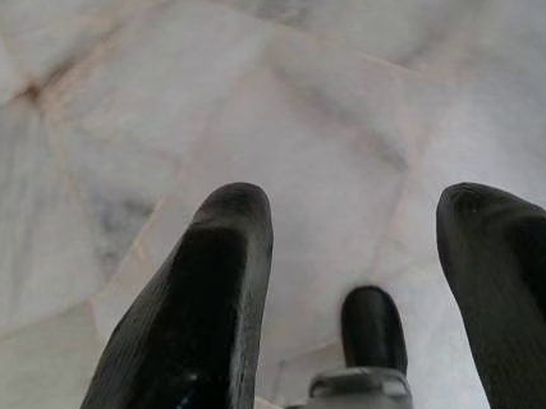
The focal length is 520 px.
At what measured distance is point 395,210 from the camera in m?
0.64

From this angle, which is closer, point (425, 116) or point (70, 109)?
point (425, 116)

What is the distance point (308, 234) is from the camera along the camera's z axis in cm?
65.4

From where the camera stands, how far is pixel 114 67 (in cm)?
75.0

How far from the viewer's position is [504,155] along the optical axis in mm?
626

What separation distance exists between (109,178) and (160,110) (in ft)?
0.39

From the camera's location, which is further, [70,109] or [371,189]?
[70,109]

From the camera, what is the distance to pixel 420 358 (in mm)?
615

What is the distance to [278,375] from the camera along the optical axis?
0.64 meters

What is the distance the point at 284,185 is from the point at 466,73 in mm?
276

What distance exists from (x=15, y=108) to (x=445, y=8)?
2.108 feet

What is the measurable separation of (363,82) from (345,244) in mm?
214

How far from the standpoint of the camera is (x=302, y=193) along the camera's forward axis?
2.171ft

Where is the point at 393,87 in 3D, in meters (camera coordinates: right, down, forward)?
(0.157, -0.153, 0.657)

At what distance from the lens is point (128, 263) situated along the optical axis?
695 mm

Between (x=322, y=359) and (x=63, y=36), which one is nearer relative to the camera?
(x=322, y=359)

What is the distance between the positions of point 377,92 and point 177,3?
334 millimetres

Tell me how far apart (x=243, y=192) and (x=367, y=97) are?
0.60 m

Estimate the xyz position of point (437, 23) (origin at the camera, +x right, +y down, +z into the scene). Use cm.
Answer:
(21.9, -24.1, 66.0)

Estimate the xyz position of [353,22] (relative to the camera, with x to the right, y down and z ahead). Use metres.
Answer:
(0.109, -0.248, 0.679)

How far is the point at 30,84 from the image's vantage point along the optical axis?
778mm
